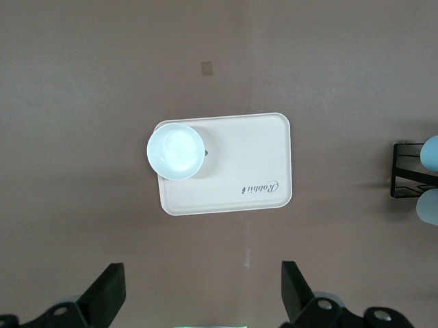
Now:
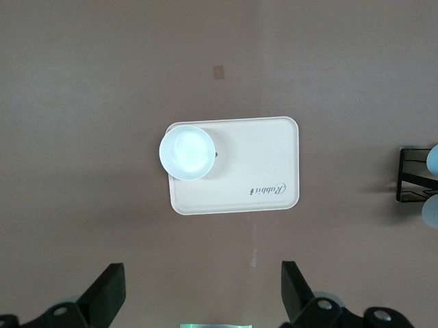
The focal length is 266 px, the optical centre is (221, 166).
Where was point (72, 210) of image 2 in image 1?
[59, 213]
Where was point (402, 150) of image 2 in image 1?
[395, 145]
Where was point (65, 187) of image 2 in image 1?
[51, 190]
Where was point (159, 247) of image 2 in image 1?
[150, 249]
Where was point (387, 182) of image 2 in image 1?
[381, 177]
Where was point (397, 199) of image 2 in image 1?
[392, 194]
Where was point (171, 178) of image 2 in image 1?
[160, 177]
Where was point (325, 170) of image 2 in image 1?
[318, 167]
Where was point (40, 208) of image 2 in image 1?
[25, 211]
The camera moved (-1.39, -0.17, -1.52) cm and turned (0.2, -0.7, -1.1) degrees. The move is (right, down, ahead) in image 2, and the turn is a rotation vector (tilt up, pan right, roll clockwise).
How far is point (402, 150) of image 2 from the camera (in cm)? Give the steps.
Match in image 1: (395, 145)
Lens distortion: small
Corrected for the turn = (395, 145) rotated by (-0.2, 0.7, 1.1) degrees = (400, 149)
Parallax in x = 400 - 402 = -2 px, too small to triangulate
Depth by eye ~ 62.4 cm
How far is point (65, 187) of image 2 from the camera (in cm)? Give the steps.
Match in image 1: (51, 190)
Lens distortion: small
Corrected for the turn = (51, 190) rotated by (-0.2, 0.7, 1.1) degrees = (55, 188)
Parallax in x = 55 - 65 = -10 px
Pixels from centre = 55 - 221 = -166 px
Depth = (focal length * move right - pixels from centre * move ahead) / parallax = (266 * (-1.39) - (-166) * (-1.52)) / (-10) = (-369.74 - 252.32) / (-10) = -622.06 / (-10) = 62.2 cm
